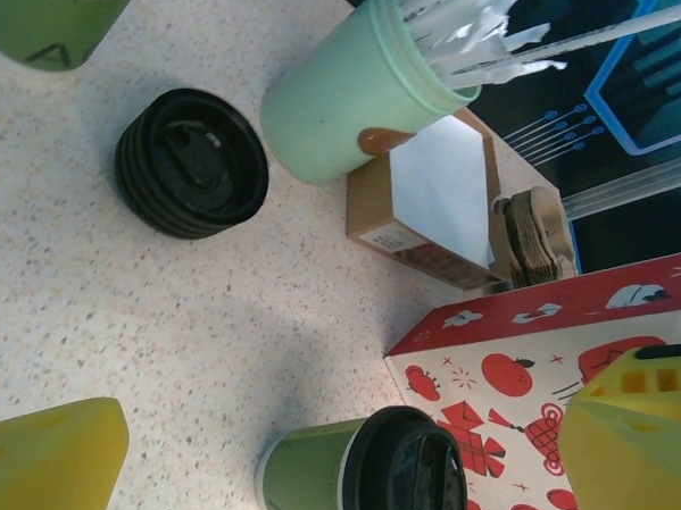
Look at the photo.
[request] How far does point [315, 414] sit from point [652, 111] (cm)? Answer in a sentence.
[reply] Point [315, 414] lies at a distance from point [652, 111] of about 72.7 centimeters.
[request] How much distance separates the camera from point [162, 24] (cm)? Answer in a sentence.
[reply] The camera sees point [162, 24] at a depth of 34.7 centimeters.
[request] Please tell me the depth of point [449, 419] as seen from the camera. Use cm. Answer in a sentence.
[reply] Point [449, 419] lies at roughly 39.1 centimeters from the camera.
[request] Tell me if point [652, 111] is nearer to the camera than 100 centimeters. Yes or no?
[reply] yes
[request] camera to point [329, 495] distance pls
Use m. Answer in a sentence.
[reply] The camera is separated from point [329, 495] by 0.225 meters.
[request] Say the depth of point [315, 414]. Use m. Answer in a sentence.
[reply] The depth of point [315, 414] is 0.344 meters.
